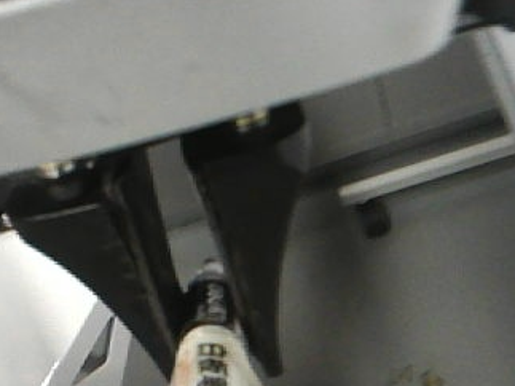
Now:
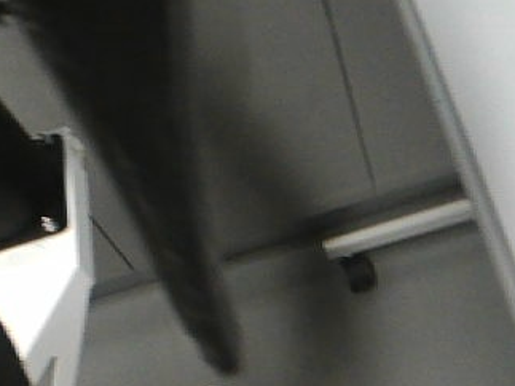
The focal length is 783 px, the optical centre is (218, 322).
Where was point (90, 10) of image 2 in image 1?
moved
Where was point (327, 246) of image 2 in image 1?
[342, 193]
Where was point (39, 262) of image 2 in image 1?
hidden
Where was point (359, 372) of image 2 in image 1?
[376, 316]
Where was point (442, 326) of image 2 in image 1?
[458, 269]
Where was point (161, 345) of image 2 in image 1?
hidden
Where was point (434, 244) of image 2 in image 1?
[449, 187]
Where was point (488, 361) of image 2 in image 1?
[504, 303]
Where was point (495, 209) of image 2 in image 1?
out of view
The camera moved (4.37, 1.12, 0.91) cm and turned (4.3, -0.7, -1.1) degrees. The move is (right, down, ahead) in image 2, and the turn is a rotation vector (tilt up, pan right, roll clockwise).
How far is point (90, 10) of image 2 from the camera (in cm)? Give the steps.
Match in image 1: it moved, so can't triangulate
Depth by eye ≈ 13.0 cm
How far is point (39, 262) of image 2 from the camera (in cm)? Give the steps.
Match in image 1: hidden, so can't triangulate
Depth by eye ≈ 49.5 cm
